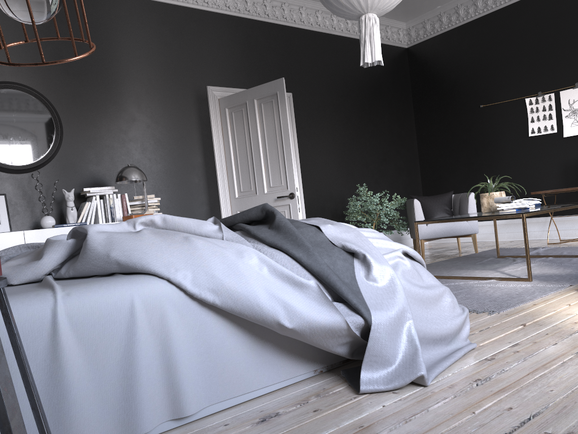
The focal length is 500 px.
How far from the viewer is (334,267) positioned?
220cm

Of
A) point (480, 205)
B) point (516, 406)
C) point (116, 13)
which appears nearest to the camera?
point (516, 406)

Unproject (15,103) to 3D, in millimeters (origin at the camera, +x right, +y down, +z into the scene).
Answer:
(-2751, -1245, 5035)

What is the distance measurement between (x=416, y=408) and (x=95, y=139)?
4823 mm

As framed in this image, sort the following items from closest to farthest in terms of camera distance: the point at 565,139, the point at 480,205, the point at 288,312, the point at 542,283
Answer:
1. the point at 288,312
2. the point at 542,283
3. the point at 565,139
4. the point at 480,205

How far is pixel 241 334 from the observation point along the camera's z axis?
206 cm

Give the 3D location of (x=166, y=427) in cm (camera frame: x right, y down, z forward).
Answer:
(-45, 74, 185)

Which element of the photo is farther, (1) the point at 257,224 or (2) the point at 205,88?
(2) the point at 205,88

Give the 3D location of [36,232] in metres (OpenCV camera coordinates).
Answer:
(-2.28, 0.05, 4.52)

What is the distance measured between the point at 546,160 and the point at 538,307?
16.0ft

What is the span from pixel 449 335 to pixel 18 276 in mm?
1917

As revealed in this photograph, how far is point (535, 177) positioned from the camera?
7404mm

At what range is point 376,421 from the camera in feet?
5.69

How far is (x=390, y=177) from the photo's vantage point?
8.52m

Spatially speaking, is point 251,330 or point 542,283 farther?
point 542,283

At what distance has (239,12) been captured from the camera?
6769 millimetres

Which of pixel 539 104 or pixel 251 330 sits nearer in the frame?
pixel 251 330

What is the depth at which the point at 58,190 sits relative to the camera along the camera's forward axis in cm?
527

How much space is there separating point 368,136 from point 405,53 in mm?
1916

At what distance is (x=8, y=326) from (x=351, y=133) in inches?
283

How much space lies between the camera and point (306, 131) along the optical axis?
7.41 meters

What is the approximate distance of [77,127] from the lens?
5418mm

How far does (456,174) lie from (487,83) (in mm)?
1520
